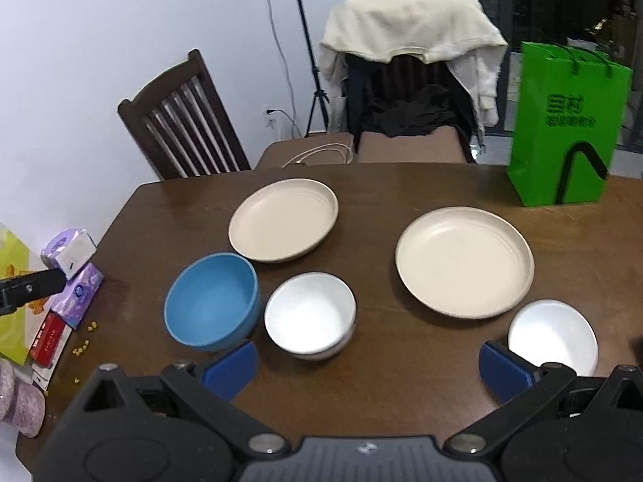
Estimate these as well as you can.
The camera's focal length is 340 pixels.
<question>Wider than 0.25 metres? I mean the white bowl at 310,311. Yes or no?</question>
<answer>no</answer>
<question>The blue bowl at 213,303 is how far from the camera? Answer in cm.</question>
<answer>48</answer>
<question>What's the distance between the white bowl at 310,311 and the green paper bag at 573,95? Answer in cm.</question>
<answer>49</answer>
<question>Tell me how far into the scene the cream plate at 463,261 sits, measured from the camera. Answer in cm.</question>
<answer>49</answer>
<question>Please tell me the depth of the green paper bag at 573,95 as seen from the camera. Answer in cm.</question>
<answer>39</answer>
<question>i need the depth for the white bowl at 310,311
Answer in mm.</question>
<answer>448</answer>
